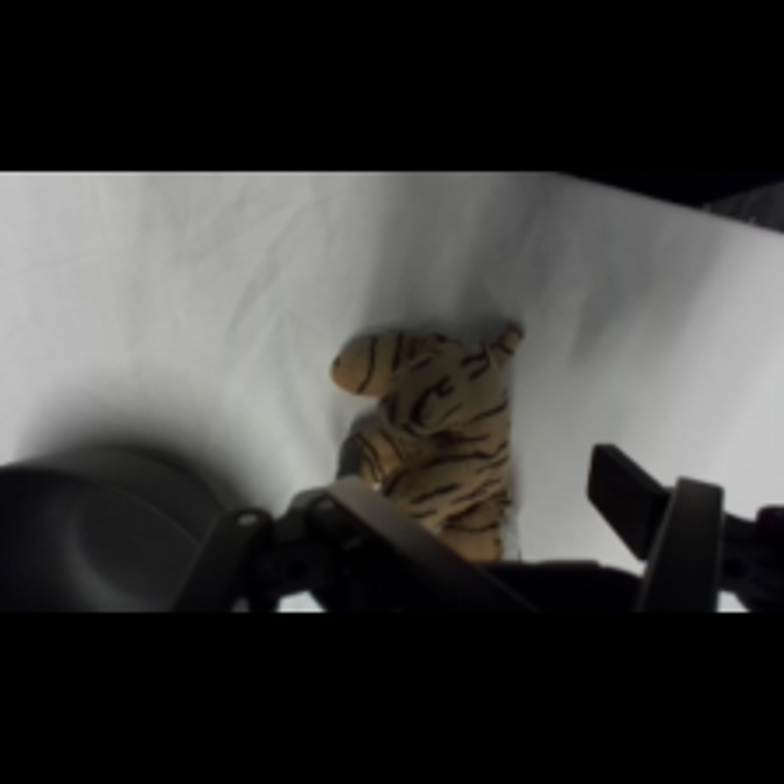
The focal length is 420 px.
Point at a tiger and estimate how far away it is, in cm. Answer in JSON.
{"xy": [439, 449], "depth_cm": 18.3}
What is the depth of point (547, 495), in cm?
24.7
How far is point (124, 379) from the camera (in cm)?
23.9
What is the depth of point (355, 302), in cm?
22.0
